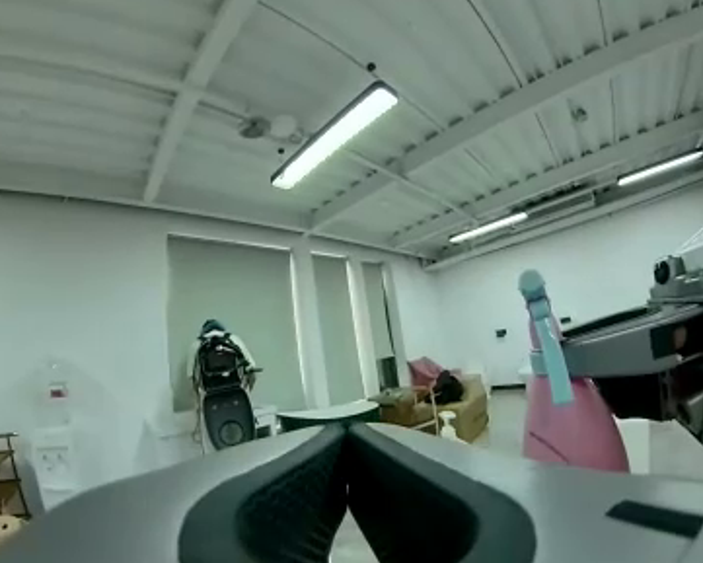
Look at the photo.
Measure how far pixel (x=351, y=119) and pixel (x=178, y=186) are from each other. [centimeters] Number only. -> 181.0
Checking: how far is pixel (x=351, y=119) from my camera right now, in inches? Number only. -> 62.8
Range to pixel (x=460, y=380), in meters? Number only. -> 3.206
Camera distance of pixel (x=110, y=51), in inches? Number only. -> 40.7
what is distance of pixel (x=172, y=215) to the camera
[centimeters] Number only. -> 257.8
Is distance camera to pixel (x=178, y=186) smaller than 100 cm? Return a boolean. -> false
